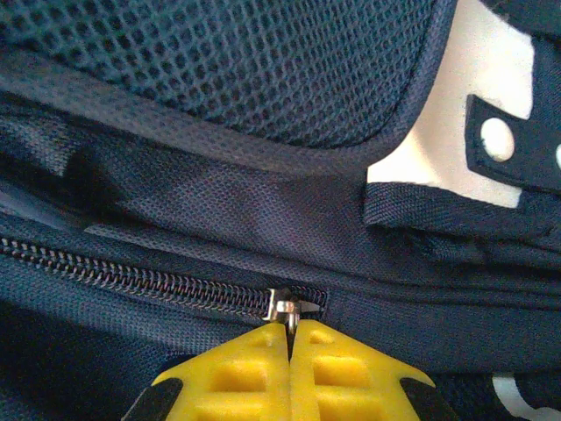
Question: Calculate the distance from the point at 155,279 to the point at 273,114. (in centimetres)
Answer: 5.3

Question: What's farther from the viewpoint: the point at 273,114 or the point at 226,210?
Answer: point at 226,210

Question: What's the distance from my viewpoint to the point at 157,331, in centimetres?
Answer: 9.4

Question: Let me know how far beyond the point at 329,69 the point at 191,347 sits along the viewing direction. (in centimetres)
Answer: 2.1

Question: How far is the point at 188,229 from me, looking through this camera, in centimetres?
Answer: 8.7

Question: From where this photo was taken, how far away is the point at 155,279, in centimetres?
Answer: 9.0

